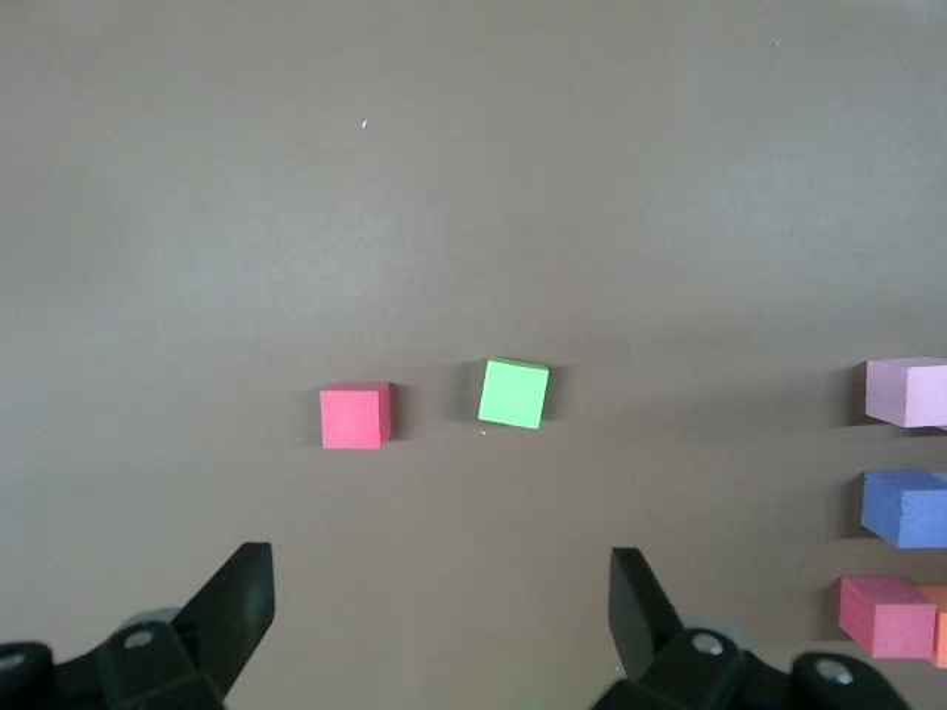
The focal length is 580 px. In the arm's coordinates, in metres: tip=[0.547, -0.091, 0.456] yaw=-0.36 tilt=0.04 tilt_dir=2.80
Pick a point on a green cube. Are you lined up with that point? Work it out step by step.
Green cube: at (514, 385)
Where the gripper would land: (486, 388)
Gap right in the image ≈ 0.027 m
Gap up in the image ≈ 0.003 m
Image right, in the arm's axes = (cos(yaw), sin(yaw)) = (cos(-0.36), sin(-0.36)) = (0.936, -0.352)
Image up, in the arm's axes = (-sin(yaw), cos(yaw)) = (0.352, 0.936)
Move = gap right × image right + gap up × image up = 0.027 × (0.936, -0.352) + 0.003 × (0.352, 0.936) = (0.026, -0.007) m
New position = tip + move = (0.547, -0.091) + (0.026, -0.007) = (0.573, -0.098) m
Distance to move = √(0.026² + (-0.007)²) = 0.027 m
Lined up (within 0.02 m)? 0.027 ≥ 0.02, so no
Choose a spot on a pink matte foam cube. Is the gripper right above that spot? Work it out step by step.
Pink matte foam cube: at (357, 407)
Where the gripper would land: (486, 388)
Gap right in the image ≈ -0.129 m
Gap up in the image ≈ -0.018 m
Image right, in the arm's axes = (cos(yaw), sin(yaw)) = (cos(-0.36), sin(-0.36)) = (0.936, -0.352)
Image up, in the arm's axes = (-sin(yaw), cos(yaw)) = (0.352, 0.936)
Move = gap right × image right + gap up × image up = -0.129 × (0.936, -0.352) + (-0.018) × (0.352, 0.936) = (-0.127, 0.029) m
New position = tip + move = (0.547, -0.091) + (-0.127, 0.029) = (0.420, -0.062) m
Distance to move = √((-0.127)² + 0.029²) = 0.130 m
Lined up (within 0.02 m)? 0.130 ≥ 0.02, so no
